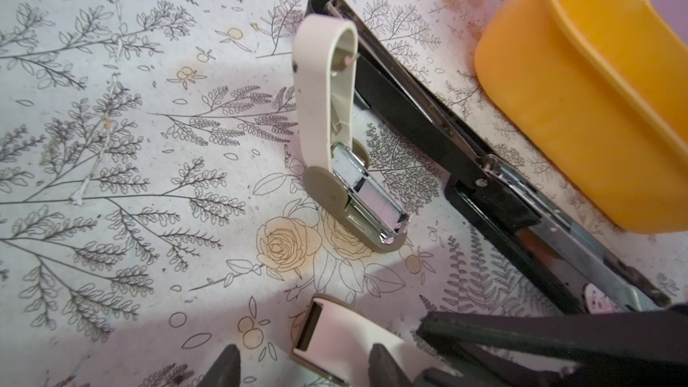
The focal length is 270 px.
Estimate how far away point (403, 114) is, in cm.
16.3
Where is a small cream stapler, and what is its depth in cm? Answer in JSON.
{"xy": [341, 186], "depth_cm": 12.7}
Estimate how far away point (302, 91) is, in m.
0.101
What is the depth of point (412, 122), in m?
0.164
